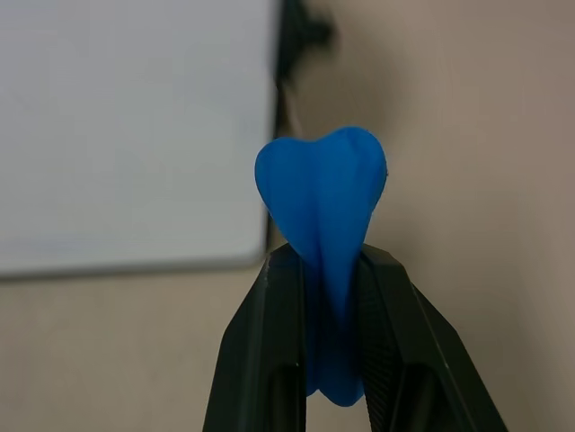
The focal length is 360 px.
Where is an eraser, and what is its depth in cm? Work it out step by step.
Pixel: (322, 193)
Endpoints: (315, 141), (358, 398)
Size in the image = sqrt((358 - 315)^2 + (398 - 141)^2) = 261 px
Real size: about 6.3 cm
Distance = focal length * real size / size in the image = 360 * 6.3 / 261 = 8.7 cm
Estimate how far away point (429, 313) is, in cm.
6.6
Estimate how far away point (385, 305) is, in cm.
6.6
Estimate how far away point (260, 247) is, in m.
0.192
